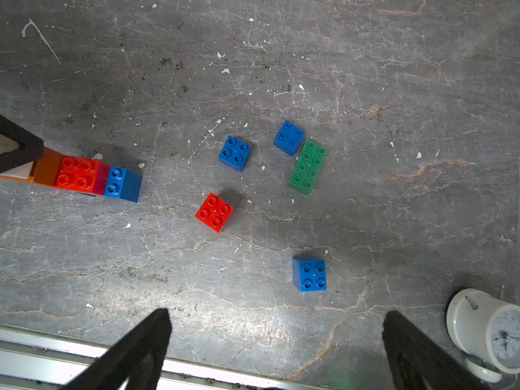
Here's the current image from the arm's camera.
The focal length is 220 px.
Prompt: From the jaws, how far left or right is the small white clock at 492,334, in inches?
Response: Roughly 10.2 inches right.

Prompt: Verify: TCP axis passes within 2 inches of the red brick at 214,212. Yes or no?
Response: no

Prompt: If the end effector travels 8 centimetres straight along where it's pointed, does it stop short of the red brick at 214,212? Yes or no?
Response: yes

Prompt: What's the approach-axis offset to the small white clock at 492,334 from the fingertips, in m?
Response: 0.107 metres or so.

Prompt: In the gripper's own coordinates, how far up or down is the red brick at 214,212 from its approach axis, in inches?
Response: It's 1.6 inches down in the gripper's frame.

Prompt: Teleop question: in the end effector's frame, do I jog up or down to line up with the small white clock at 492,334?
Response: The gripper should go down.

